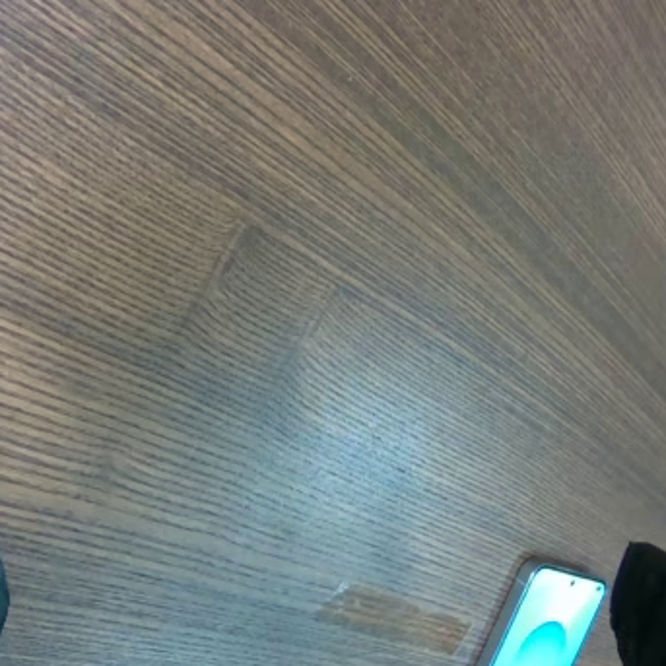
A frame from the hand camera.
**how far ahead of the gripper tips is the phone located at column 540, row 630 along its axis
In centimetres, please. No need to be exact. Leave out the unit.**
14

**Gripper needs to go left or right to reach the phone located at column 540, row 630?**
right

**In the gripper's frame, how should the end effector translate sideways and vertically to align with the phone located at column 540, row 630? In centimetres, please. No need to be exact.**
right by 11 and down by 18

